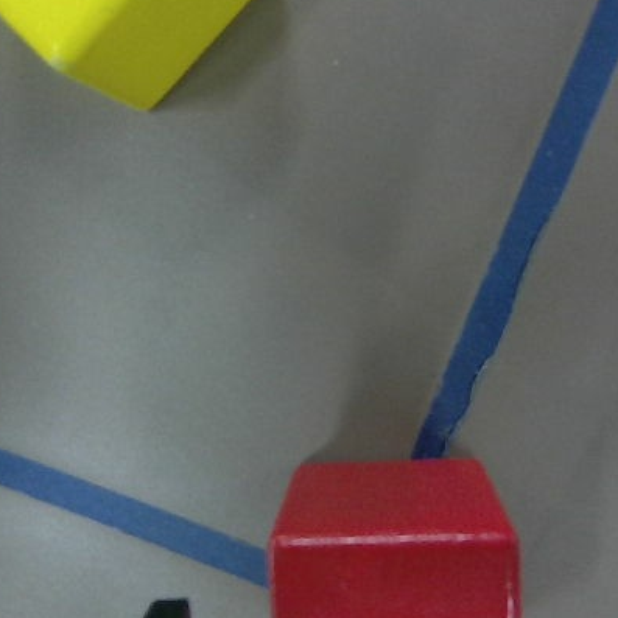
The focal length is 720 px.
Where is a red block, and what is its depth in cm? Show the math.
Location: (397, 561)
Opposite edges: (271, 592), (517, 592)
Apparent span = 517 − 271 = 246 px
True span ≈ 4.8 cm
Distance = focal length × true span ÷ apparent span = 720 × 4.8 ÷ 246 = 14.0 cm
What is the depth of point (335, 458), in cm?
18.9
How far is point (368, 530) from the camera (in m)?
0.144
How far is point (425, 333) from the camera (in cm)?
18.3
